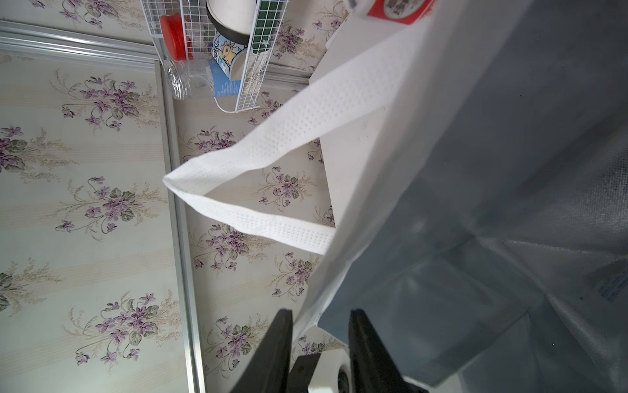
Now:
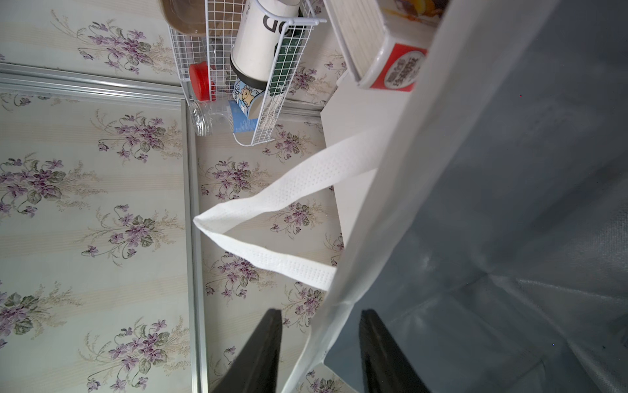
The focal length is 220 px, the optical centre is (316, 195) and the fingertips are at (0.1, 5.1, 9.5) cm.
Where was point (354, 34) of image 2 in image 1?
out of view
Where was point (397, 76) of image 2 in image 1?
[398, 0]
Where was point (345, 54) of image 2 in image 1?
out of view
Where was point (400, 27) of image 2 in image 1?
out of view
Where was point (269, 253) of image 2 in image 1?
[255, 215]
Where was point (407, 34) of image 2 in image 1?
out of view
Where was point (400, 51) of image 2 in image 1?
out of view
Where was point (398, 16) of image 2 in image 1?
out of view
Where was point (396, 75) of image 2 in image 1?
[397, 0]
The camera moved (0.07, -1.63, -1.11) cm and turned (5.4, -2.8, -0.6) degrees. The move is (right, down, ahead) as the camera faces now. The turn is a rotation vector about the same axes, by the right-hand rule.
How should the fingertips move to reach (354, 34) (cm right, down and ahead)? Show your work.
In image 1: out of view, so can't triangulate
Depth ≈ 13.4 cm
Right of the camera ≈ 2.3 cm
Down from the camera ≈ -9.1 cm
Offset = (right, down, depth) - fingertips = (2.3, -9.1, 13.4) - (0.1, 5.1, 9.5) = (2.2, -14.2, 3.9) cm
Would the fingertips close on that exact spot? no
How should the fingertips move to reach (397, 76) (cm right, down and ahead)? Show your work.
In image 1: (398, 0)
Lens distortion: small
With the camera's turn undone = (398, 0) rotated by (-5.4, 2.8, 0.6) degrees = (406, 32)
Disparity in y = 32 - 76 = -44 px
Pixels from centre = 32 - 195 = -163 px
Depth = (focal length * move down - pixels from centre * move ahead) / disparity = (220 * (-1.63) - (-163) * (-1.11)) / (-44) = (-358.6 - 180.93) / (-44) = -539.53 / (-44) = 12.3 cm
Right of the camera ≈ 4.6 cm
Down from the camera ≈ -6.2 cm
Offset = (right, down, depth) - fingertips = (4.6, -6.2, 12.3) - (0.1, 5.1, 9.5) = (4.5, -11.3, 2.8) cm
Would the fingertips close on that exact spot? no
